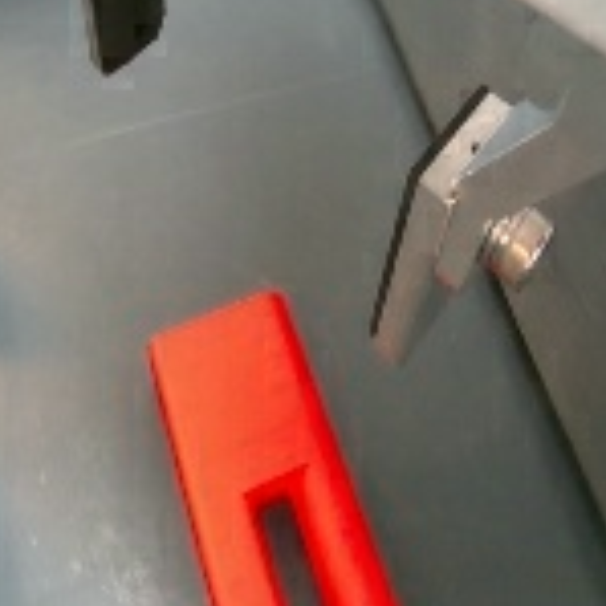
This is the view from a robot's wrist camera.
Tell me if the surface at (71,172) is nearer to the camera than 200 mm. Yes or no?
No.
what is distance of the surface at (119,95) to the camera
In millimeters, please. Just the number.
288
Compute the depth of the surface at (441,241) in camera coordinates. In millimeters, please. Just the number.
114
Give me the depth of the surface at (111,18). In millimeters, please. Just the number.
144
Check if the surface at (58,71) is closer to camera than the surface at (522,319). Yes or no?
No.
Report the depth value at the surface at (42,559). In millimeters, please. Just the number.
201
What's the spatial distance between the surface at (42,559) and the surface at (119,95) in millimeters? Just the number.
162
